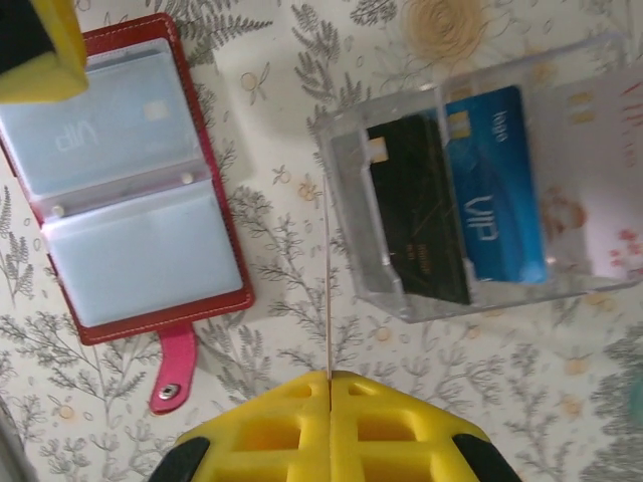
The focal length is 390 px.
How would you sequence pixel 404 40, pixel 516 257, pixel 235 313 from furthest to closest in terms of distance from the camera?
1. pixel 235 313
2. pixel 404 40
3. pixel 516 257

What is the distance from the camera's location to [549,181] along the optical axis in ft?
0.563

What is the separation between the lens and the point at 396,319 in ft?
0.766

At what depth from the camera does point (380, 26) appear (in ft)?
0.648

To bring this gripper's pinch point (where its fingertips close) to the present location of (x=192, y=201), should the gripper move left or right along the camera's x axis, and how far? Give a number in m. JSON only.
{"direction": "left", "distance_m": 0.071}

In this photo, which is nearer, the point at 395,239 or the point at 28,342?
the point at 395,239

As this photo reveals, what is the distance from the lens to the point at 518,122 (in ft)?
0.511

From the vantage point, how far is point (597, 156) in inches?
6.13

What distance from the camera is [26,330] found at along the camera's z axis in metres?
0.229

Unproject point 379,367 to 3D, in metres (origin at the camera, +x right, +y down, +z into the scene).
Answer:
(0.034, 0.078, 0.240)

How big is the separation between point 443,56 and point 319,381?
0.601 feet

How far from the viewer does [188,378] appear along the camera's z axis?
21.2 cm

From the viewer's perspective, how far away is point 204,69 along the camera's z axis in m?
0.200

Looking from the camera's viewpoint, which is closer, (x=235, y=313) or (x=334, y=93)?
(x=334, y=93)

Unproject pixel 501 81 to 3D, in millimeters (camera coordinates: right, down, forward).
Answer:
(93, -84, 205)

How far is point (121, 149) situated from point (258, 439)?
0.583ft

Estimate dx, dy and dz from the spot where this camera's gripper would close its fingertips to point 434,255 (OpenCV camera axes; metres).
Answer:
(0.049, -0.029, 0.085)

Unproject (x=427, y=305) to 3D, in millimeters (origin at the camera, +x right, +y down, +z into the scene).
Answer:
(53, 33, 201)

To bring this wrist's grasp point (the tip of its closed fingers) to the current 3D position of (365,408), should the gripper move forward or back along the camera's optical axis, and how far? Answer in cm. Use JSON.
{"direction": "back", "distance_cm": 2.2}

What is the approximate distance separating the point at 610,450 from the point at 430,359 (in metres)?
0.143

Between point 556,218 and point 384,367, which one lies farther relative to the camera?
point 384,367

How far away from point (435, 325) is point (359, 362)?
51 millimetres

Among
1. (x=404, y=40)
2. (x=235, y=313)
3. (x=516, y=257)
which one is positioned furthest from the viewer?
(x=235, y=313)

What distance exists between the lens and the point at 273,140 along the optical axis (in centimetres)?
20.9

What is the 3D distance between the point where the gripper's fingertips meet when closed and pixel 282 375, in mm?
156

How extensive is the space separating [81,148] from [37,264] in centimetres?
7.6
